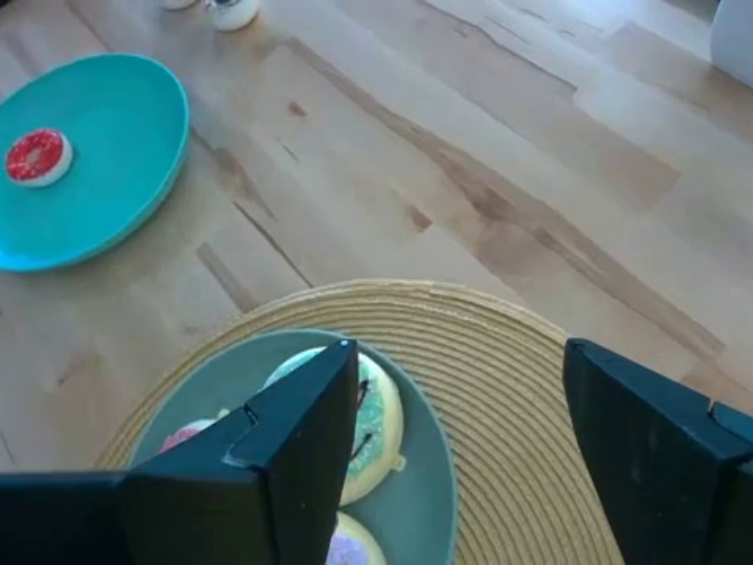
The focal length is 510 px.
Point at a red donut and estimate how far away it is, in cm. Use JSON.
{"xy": [38, 162], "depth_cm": 38.9}
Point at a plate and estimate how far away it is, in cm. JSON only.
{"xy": [107, 99], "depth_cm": 42.4}
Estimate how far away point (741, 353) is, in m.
0.275
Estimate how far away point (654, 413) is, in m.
0.073
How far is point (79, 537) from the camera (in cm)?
3.4
